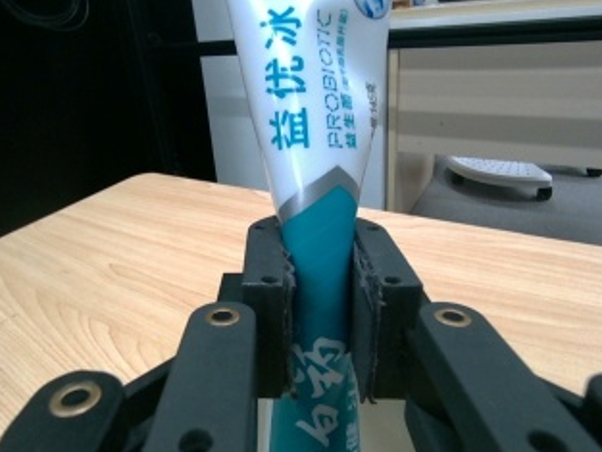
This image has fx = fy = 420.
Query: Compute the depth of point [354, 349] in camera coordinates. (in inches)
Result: ~3.5 in.
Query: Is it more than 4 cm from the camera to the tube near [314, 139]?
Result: Yep.
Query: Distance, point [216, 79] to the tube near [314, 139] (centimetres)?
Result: ~153.4 cm.
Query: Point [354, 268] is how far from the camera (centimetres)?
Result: ~9.2 cm.
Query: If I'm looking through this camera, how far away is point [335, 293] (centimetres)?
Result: ~9.1 cm.
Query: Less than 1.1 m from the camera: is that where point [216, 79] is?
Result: Nope.
